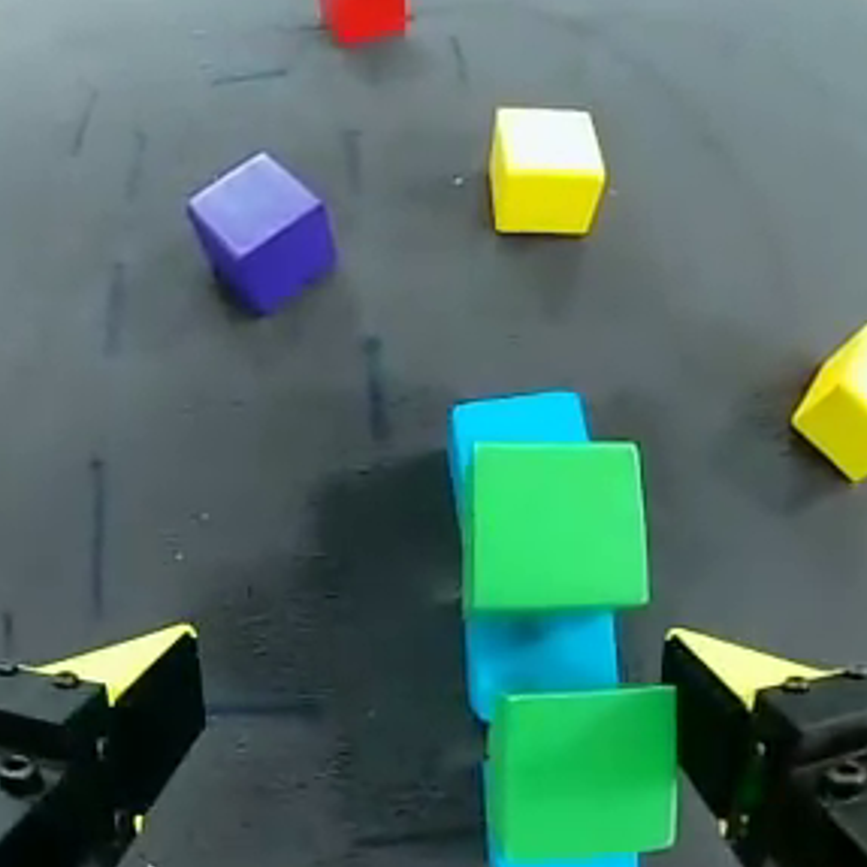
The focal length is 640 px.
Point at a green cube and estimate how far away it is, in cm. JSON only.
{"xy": [557, 527], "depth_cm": 10.6}
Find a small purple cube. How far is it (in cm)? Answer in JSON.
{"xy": [261, 225], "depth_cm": 16.5}
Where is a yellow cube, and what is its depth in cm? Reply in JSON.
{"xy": [865, 406], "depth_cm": 14.8}
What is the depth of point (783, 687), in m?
0.071
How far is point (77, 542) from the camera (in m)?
0.160
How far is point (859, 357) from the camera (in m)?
0.152
